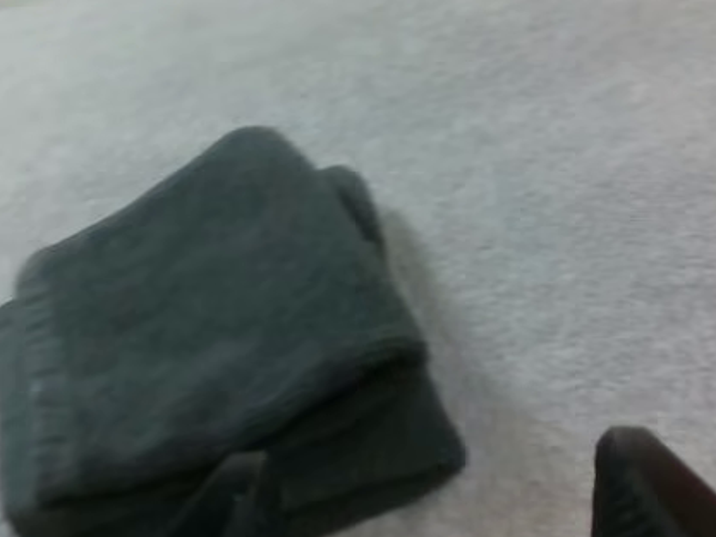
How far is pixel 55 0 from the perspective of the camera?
617 millimetres

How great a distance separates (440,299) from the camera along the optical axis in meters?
0.389

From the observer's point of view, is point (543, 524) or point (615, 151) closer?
point (543, 524)

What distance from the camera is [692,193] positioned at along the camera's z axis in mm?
400

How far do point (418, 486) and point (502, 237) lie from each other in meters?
0.116

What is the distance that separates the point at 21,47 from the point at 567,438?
40.0 cm

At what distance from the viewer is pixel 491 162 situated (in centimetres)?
43.8

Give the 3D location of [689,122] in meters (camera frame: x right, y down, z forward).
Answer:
(0.136, -0.060, 0.429)

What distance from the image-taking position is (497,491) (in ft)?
1.067

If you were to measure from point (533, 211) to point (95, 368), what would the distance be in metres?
0.183

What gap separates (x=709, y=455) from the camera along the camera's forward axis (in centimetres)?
31.8

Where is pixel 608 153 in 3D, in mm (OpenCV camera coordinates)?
(102, -47, 426)

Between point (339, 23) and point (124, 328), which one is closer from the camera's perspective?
point (124, 328)

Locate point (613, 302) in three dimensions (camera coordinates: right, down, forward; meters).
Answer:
(0.091, 0.012, 0.369)

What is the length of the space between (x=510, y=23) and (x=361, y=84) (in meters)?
0.080

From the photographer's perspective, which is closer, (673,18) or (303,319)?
(303,319)

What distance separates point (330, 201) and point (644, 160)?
0.144 metres

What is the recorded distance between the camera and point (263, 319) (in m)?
0.313

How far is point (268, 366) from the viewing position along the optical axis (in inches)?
11.82

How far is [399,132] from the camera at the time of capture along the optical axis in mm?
466

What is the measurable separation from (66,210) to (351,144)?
13.1 cm
